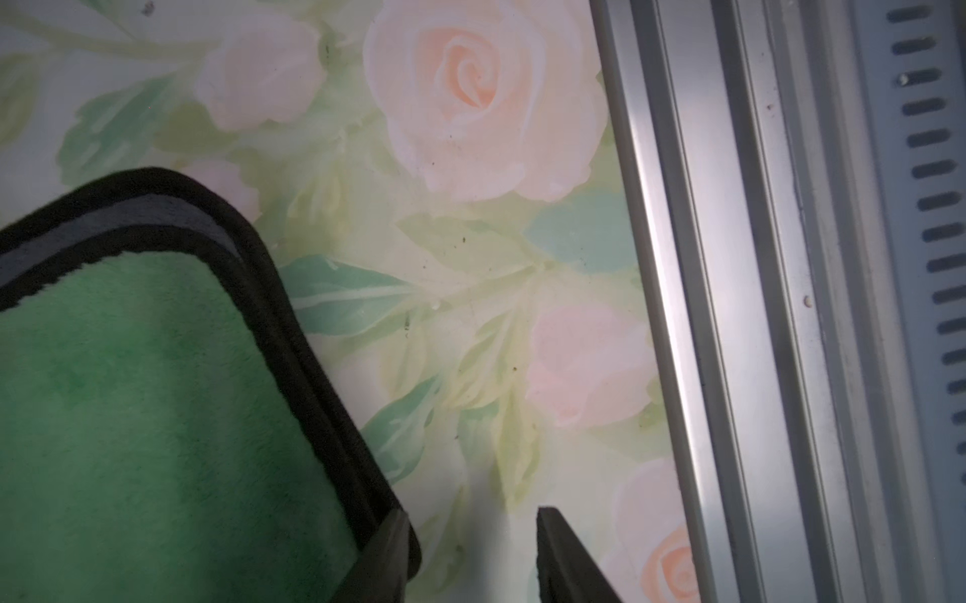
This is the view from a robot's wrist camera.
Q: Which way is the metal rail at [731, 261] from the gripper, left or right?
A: Right.
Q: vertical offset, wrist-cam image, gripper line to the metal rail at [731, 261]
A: Up 4.7 cm.
